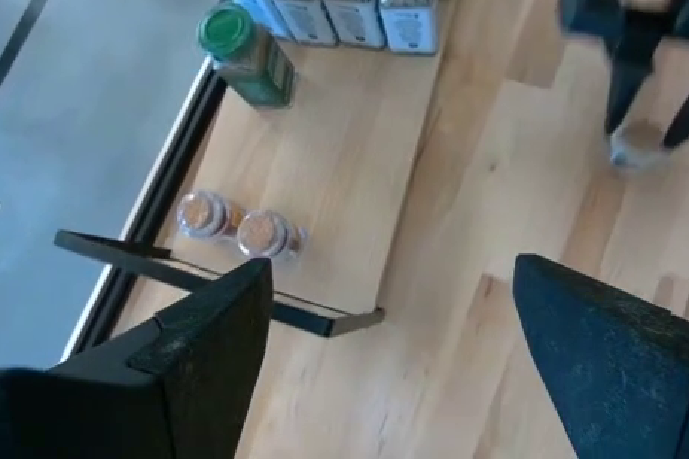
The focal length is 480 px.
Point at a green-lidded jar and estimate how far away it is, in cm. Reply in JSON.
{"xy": [255, 69], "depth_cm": 37.9}
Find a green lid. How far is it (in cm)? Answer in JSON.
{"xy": [228, 29], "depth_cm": 35.6}
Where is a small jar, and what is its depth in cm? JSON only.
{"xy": [268, 234], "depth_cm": 37.9}
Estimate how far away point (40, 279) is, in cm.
146.5
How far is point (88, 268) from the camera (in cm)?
143.7
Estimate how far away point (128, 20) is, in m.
1.622
